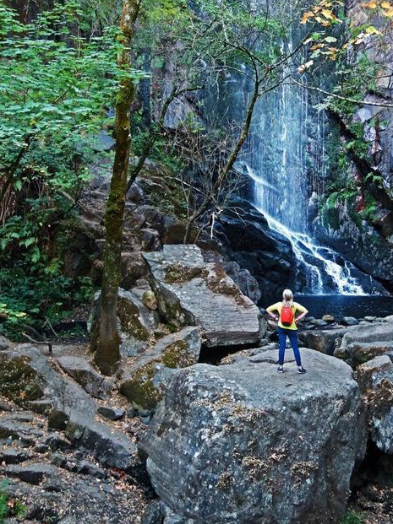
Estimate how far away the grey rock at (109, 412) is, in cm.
682.4
